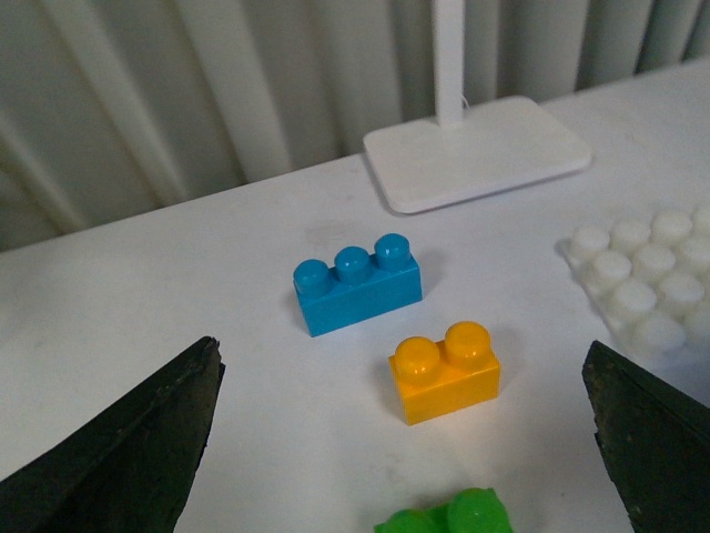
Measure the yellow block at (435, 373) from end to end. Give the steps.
Real span ≈ 6.3 cm
Edge pixels: (396, 386), (495, 355)
Apparent span = √((495 − 396)² + (386 − 355)²) = 104 px
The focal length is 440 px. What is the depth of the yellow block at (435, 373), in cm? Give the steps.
Distance from the camera = focal length × real span ÷ apparent span = 440 × 6.3 ÷ 104 = 26.7 cm
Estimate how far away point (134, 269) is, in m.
0.461
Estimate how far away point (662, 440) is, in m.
0.076
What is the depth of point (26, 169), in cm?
52.3
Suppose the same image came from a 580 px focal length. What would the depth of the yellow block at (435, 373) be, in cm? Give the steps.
Distance from the camera = focal length × real span ÷ apparent span = 580 × 6.3 ÷ 104 = 35.1 cm
